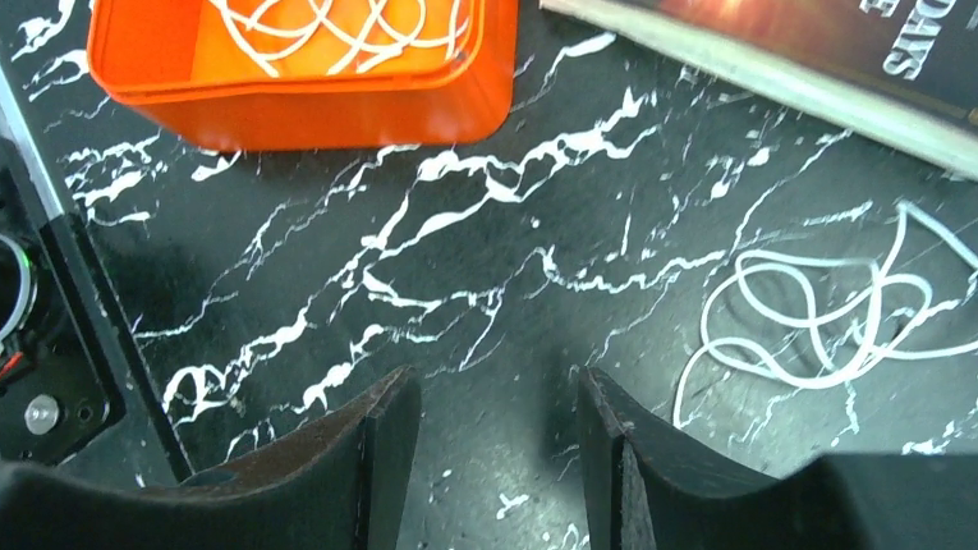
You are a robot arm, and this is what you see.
[request] Was the camera aimed too far right to have the book at 927,73 centred?
[reply] No
[request] Which half of a mirrored copy of this photo contains the book at 927,73, left or right?
[reply] Left
